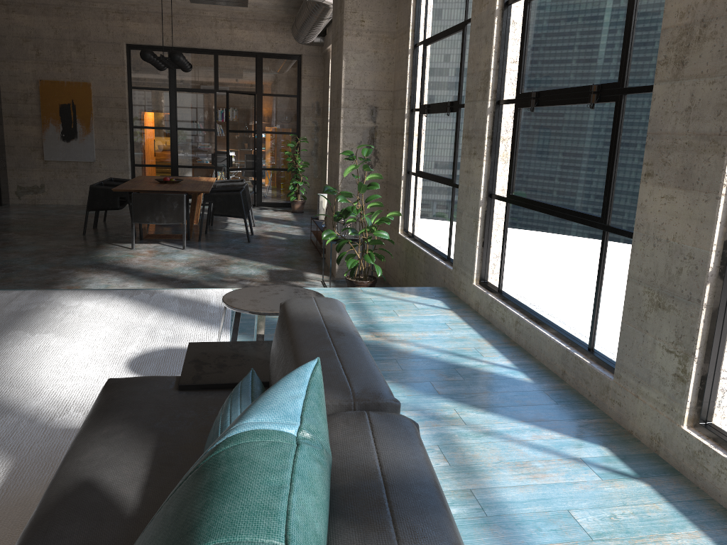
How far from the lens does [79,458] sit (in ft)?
5.28

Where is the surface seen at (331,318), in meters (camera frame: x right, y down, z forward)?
(-0.09, 0.13, 1.78)

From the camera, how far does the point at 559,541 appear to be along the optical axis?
6.37ft

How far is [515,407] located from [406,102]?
4.21 metres

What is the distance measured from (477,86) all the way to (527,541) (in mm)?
3295

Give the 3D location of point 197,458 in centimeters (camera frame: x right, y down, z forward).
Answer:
(-42, 47, 159)

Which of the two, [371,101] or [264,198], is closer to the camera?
[371,101]

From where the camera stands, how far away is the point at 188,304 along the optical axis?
4305 millimetres

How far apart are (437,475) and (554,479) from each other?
426mm

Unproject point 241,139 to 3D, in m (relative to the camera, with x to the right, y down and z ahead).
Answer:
(-2.48, -2.69, 12.74)

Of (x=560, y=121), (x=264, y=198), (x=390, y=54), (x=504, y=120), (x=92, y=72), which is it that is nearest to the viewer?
(x=560, y=121)

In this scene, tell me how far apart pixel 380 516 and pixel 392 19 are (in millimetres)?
6598

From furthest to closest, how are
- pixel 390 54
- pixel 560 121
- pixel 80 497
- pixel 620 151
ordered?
pixel 390 54 > pixel 560 121 > pixel 620 151 > pixel 80 497

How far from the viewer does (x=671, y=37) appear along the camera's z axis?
7.96ft

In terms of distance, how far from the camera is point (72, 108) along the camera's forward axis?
12059mm

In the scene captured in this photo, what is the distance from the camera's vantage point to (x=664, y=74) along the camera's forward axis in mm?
2470

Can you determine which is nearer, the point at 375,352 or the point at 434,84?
the point at 375,352

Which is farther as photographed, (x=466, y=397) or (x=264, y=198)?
(x=264, y=198)

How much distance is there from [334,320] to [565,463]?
1226mm

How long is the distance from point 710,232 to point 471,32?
286cm

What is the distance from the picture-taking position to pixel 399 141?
663 cm

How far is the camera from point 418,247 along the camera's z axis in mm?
5922

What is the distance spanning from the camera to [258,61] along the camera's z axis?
1272 cm
